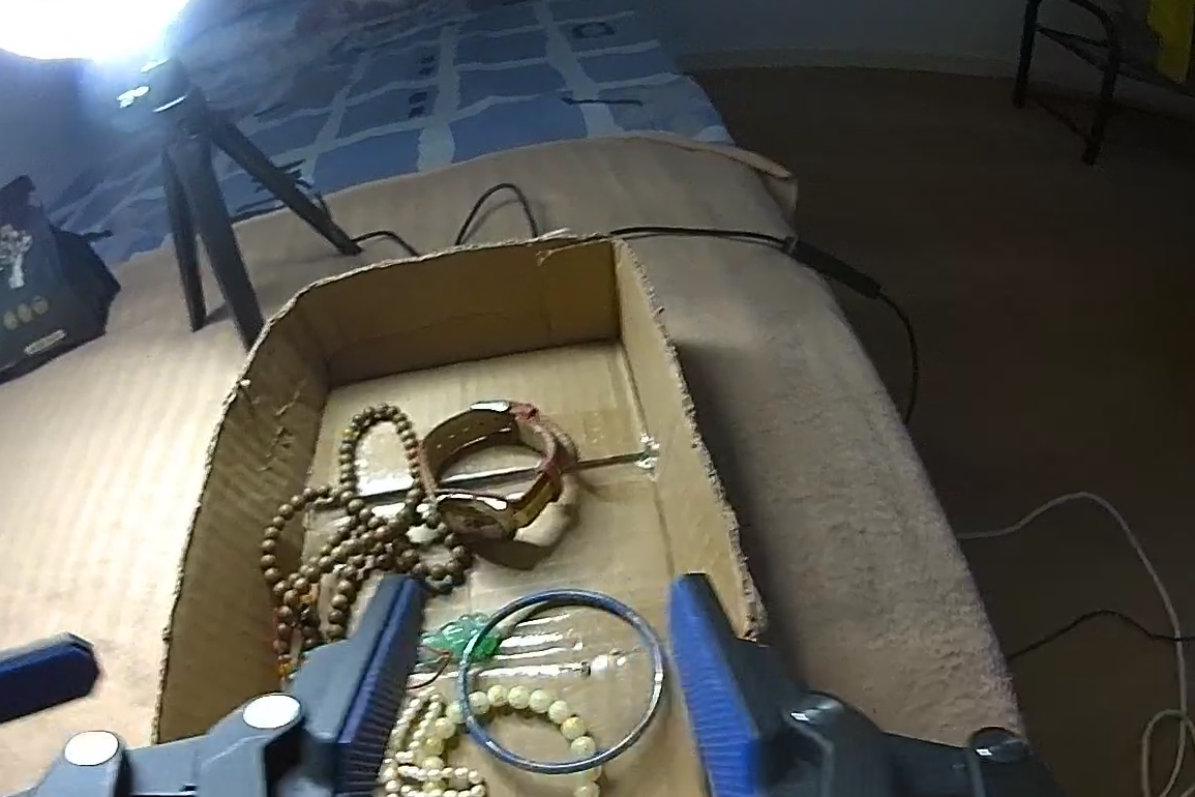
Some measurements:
The watch seen at 474,513 less wide than 10 cm? Reply YES or NO. -> YES
Depth of the cardboard box seen at 555,327 from the viewer in cm? Number only. -> 31.3
